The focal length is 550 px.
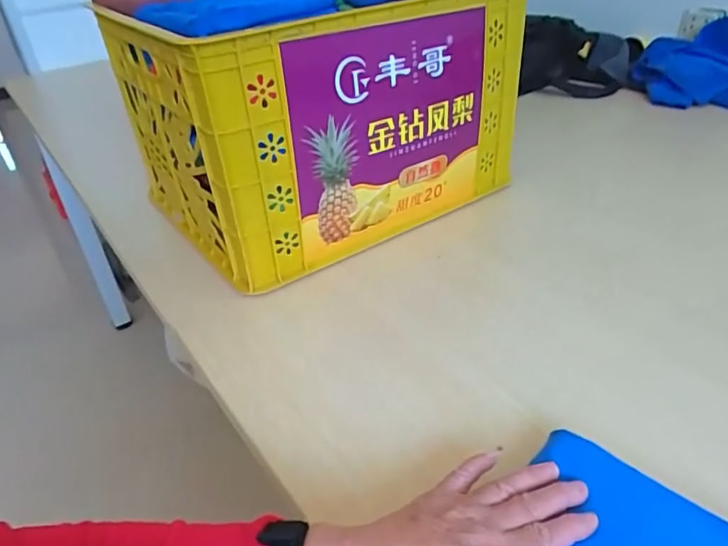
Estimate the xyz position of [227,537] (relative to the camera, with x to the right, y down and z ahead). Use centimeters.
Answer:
(-8.1, 15.6, 33.5)

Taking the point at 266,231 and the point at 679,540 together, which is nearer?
the point at 679,540

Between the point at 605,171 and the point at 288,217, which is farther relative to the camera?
the point at 605,171

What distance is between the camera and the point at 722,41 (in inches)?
49.98

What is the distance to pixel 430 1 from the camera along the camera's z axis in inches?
25.90

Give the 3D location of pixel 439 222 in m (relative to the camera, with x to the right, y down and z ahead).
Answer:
(0.112, -0.075, 0.811)

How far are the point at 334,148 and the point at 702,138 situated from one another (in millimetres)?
930

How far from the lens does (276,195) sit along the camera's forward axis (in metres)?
0.620

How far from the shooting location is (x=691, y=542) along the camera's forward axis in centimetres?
35.1

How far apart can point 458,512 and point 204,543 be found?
0.157 metres

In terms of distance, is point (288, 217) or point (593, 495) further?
point (288, 217)

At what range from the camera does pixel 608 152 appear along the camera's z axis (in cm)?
115.9

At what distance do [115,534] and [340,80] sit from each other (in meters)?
0.486

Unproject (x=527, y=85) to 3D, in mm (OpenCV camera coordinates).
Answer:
(427, -491, 1417)

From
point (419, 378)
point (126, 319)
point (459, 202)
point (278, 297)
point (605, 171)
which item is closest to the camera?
point (419, 378)

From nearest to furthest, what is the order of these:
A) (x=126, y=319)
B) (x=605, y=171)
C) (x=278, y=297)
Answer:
(x=278, y=297) → (x=605, y=171) → (x=126, y=319)

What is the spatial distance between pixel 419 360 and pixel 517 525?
0.678 ft

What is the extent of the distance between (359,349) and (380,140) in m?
0.260

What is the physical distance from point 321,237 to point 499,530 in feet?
1.378

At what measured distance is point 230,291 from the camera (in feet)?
2.188

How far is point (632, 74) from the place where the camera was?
1.326 meters

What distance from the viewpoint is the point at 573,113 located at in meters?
1.249

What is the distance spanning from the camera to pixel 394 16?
0.638 metres
